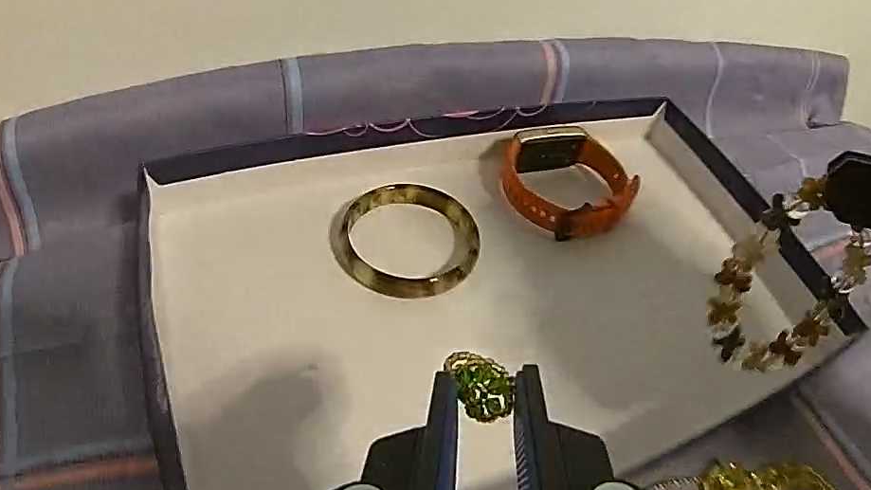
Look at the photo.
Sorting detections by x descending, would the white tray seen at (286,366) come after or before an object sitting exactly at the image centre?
after

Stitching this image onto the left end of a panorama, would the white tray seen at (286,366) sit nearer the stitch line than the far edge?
no

